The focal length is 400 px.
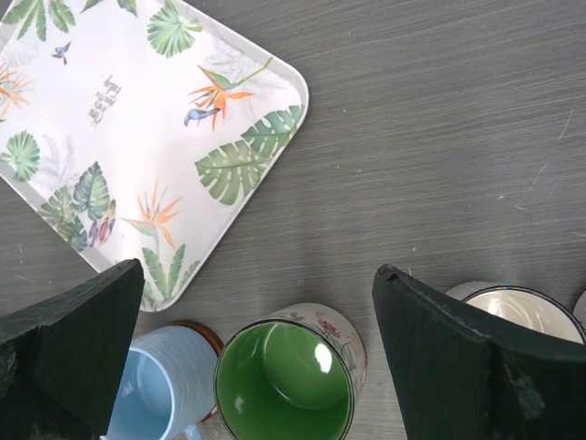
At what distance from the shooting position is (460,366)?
0.285 ft

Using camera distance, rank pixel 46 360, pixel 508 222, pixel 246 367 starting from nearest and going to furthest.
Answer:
pixel 46 360, pixel 246 367, pixel 508 222

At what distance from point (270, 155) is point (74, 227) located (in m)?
0.261

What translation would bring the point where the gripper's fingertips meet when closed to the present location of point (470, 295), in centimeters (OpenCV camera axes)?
(13.3, 3.1, 12.7)

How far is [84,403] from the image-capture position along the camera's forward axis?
3.86 inches

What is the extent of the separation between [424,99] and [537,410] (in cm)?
36.5

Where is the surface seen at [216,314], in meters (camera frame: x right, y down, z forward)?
(-0.082, 0.102, 0.418)

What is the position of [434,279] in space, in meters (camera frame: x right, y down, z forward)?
(0.128, 0.054, 0.371)

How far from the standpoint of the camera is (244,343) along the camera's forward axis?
303 mm

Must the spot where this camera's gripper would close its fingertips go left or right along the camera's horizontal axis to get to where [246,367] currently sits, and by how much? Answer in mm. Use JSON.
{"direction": "left", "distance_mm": 25}

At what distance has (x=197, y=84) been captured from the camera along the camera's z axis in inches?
17.39

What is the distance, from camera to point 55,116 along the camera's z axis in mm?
487

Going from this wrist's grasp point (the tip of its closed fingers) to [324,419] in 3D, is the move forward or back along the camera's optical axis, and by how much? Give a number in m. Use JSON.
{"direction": "forward", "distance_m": 0.167}

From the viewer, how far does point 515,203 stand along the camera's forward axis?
0.361 m

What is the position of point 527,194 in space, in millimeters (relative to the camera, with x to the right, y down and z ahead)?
(204, -22, 360)

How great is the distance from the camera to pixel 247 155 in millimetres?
421

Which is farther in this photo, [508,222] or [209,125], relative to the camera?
[209,125]

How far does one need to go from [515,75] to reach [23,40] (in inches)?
23.64

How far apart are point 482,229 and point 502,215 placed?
0.020 m

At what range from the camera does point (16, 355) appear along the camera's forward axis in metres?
0.070

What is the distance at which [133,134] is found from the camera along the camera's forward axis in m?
0.455

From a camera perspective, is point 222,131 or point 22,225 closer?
point 222,131

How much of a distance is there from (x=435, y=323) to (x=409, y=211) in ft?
0.970

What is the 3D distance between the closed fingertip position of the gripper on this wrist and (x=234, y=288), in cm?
27.7

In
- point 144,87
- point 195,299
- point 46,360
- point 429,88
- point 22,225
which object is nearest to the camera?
point 46,360

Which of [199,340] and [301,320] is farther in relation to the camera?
[199,340]

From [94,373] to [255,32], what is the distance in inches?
16.40
